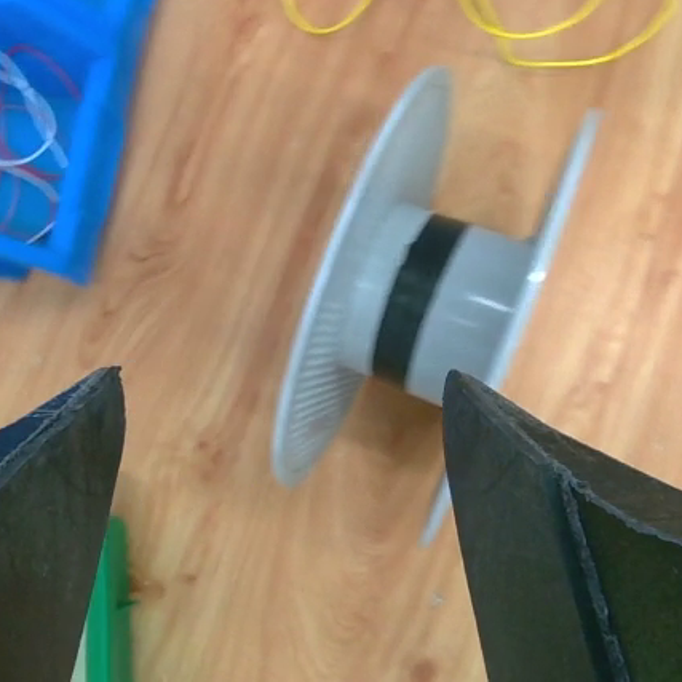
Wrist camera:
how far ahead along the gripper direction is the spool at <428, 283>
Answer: 4.1 in ahead.
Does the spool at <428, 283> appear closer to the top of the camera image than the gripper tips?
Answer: Yes.
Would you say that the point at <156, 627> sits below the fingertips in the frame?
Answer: Yes.
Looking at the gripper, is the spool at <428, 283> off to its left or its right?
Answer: Right, that's it.
